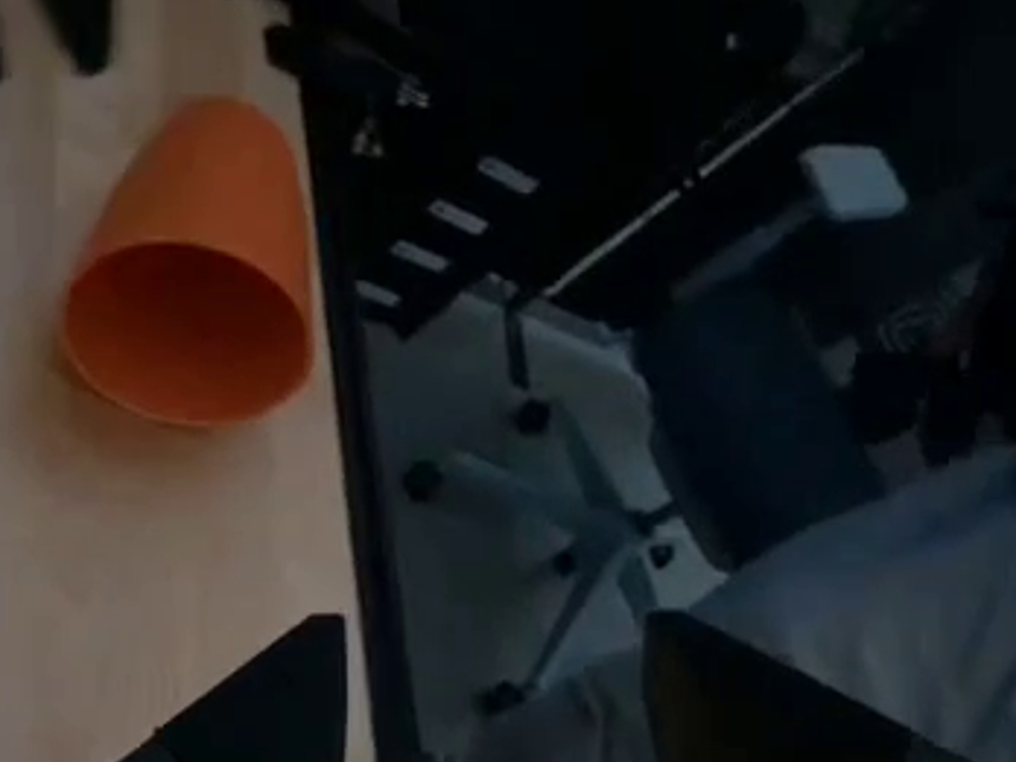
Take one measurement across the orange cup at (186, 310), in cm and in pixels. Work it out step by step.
Real size ≈ 10.4 cm
Edges: (176, 113), (192, 425)
Size in the image = √((192 - 176)² + (425 - 113)²) = 312 px
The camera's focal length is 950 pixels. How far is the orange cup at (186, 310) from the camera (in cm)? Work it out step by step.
Depth = focal length × real size / size in the image = 950 × 10.4 / 312 = 31.7 cm
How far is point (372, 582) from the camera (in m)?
0.347
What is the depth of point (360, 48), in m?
0.514
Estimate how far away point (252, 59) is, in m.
0.446
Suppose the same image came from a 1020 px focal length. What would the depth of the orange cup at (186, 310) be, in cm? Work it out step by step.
Depth = focal length × real size / size in the image = 1020 × 10.4 / 312 = 34.0 cm
